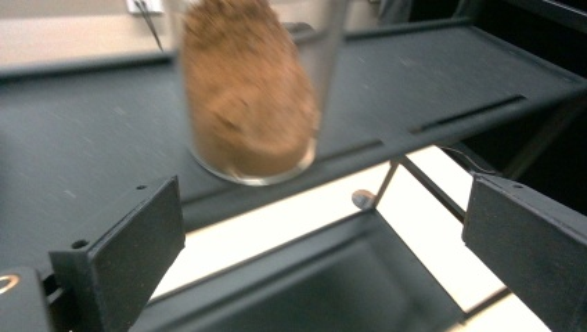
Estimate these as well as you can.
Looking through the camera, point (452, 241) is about 0.483m away.
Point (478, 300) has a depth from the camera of 0.413m.
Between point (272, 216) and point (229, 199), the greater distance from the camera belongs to point (272, 216).
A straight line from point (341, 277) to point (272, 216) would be 0.141m long.
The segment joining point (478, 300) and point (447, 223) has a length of 0.131m.
